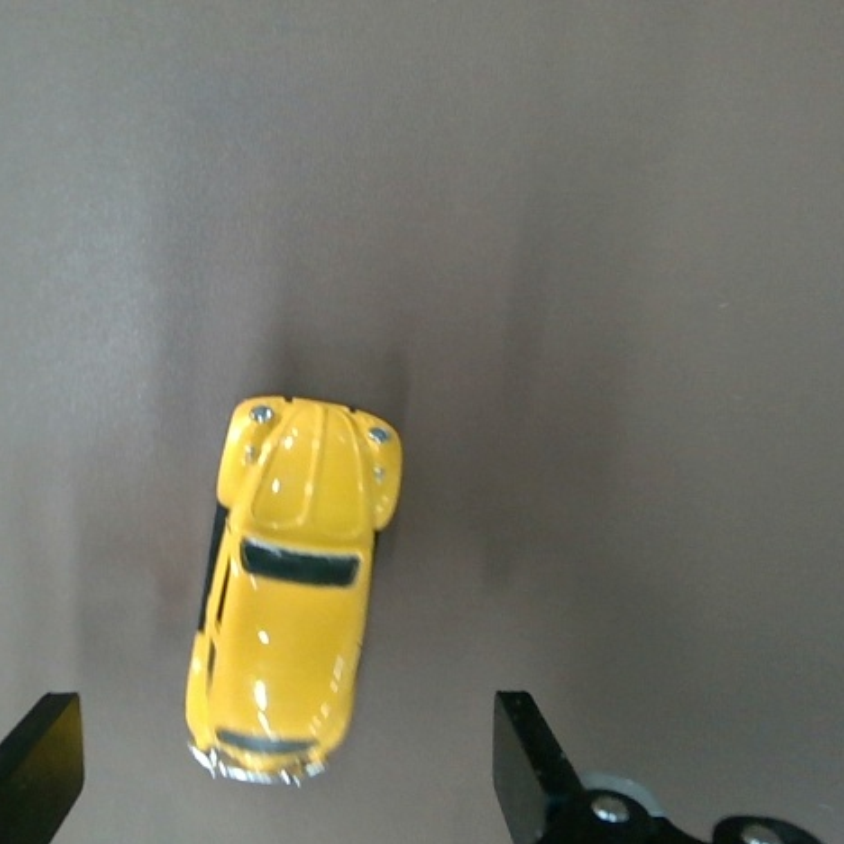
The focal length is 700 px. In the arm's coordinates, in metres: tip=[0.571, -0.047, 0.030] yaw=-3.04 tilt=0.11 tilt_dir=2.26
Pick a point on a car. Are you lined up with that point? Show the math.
Car: at (287, 592)
Spot straight below the gripper: (289, 685)
Offset right in the image ≈ 0.001 m
Offset up in the image ≈ 0.025 m
Image right, in the arm's axes = (cos(yaw), sin(yaw)) = (cos(-3.04), sin(-3.04)) = (-0.995, -0.101)
Image up, in the arm's axes = (-sin(yaw), cos(yaw)) = (0.101, -0.995)
Move = offset right * image right + offset up * image up = 0.001 * (-0.995, -0.101) + 0.025 * (0.101, -0.995) = (0.002, -0.025) m
New position = tip + move = (0.571, -0.047) + (0.002, -0.025) = (0.573, -0.072) m
Length of the move = sqrt(0.002^2 + (-0.025)^2) = 0.025 m
Lined up (within 0.02 m)? 0.025 >= 0.02, so no
